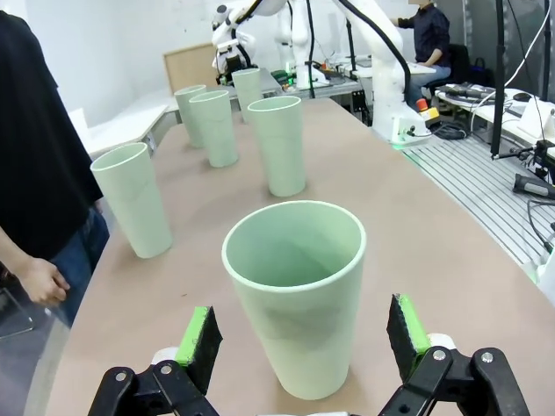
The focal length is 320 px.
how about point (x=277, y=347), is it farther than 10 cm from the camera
yes
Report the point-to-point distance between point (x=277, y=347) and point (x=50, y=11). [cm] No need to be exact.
249 cm
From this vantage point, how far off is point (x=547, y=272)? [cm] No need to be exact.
39 cm
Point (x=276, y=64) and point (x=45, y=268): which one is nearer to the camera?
point (x=45, y=268)
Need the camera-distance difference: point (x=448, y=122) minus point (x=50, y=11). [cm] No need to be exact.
-36 cm
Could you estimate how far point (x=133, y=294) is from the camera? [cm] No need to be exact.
40 cm
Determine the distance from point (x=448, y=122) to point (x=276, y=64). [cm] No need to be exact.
237 cm
